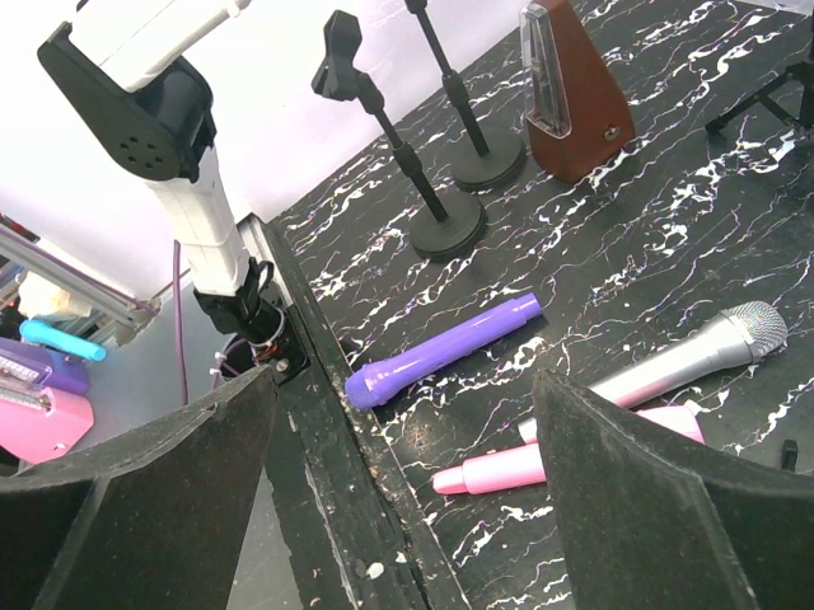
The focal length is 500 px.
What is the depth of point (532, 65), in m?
0.56
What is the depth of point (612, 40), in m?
0.74
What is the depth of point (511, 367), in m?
0.53
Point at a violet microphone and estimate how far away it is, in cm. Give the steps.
Pixel: (372, 386)
Edges: (348, 397), (538, 302)
Apparent span = √((538 - 348)² + (397 - 302)²) = 212 px
True span ≈ 23.1 cm
Depth = focal length · true span / apparent span = 500 · 23.1 / 212 = 54.5 cm
